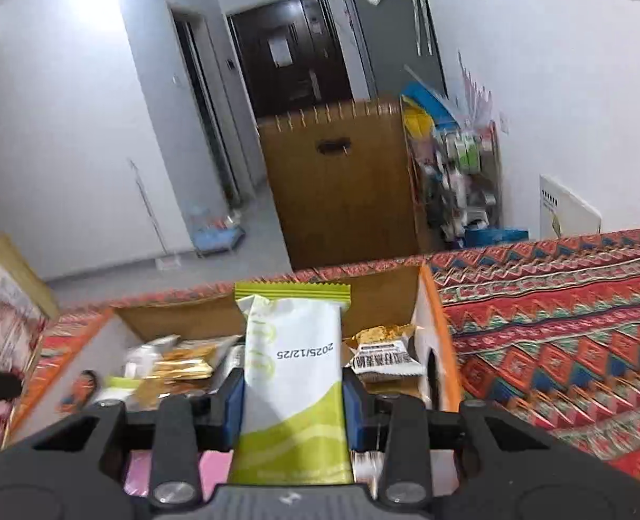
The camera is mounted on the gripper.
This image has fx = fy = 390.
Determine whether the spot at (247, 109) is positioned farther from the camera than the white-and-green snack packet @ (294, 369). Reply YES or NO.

YES

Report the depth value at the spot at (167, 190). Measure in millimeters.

2603 mm

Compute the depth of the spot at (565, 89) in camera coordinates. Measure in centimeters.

87.1 cm

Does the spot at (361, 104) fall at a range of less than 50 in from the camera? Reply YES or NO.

YES

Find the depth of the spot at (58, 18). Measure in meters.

2.027 m

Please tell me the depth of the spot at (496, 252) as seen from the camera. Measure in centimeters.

46.0 cm

